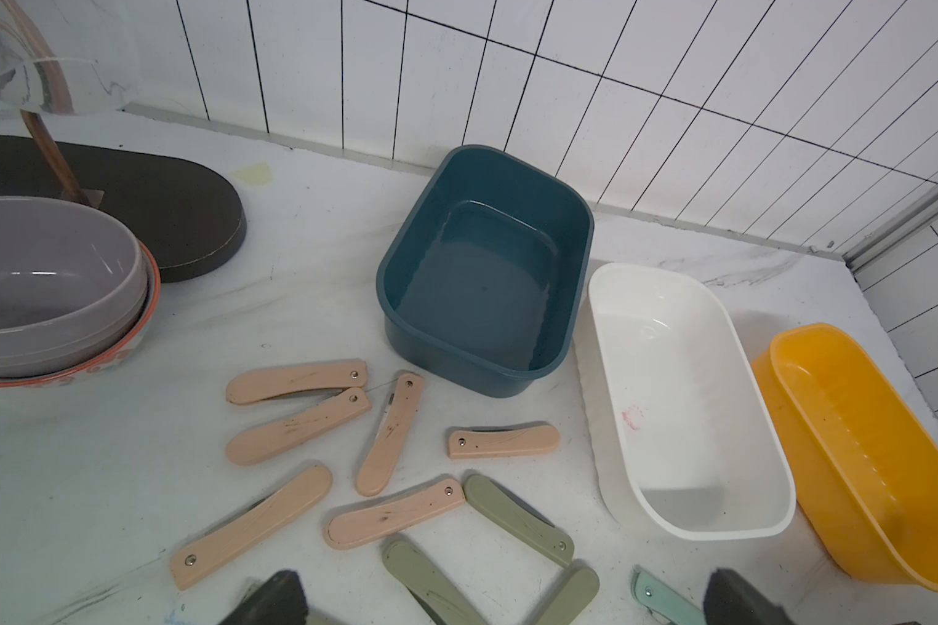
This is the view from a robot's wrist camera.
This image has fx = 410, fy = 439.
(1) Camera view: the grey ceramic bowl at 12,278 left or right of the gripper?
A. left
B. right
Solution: A
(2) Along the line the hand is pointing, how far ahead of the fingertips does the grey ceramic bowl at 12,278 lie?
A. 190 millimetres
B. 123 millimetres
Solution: A
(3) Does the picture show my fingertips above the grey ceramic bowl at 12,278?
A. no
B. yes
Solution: A
